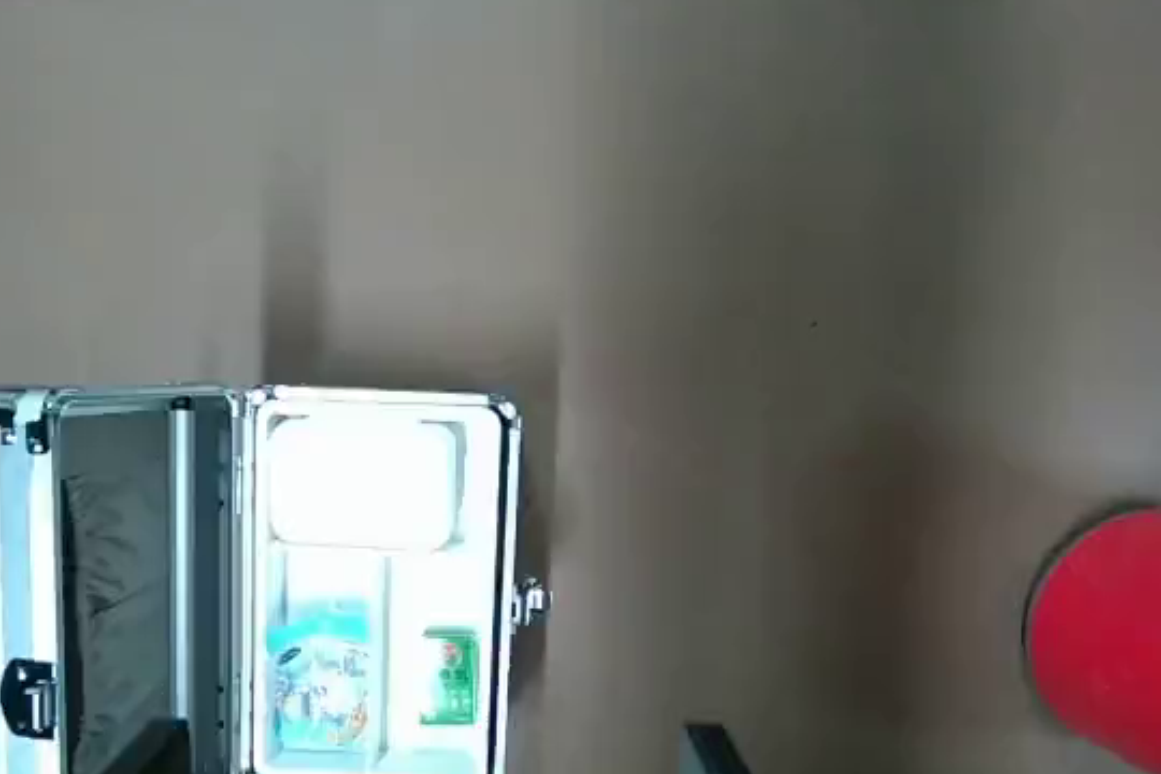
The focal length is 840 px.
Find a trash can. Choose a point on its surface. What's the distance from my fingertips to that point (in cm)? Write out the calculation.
Where the fingertips would meet: at (441, 736), depth: about 15.6 cm
Trash can: at (1106, 637), depth: about 54.1 cm
Forward = object depth - fingertip depth = 54.1 - 15.6 = 38.5 cm
Right of the fingertips: about 41.5 cm
Down from the fingertips: about 6.2 cm
Total distance = sqrt(forward^2 + right^2 + down^2) = sqrt(38.5^2 + 41.5^2 + 6.2^2) = 56.9 cm
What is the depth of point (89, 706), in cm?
39.7
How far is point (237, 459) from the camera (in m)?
0.487
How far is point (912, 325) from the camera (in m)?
0.601
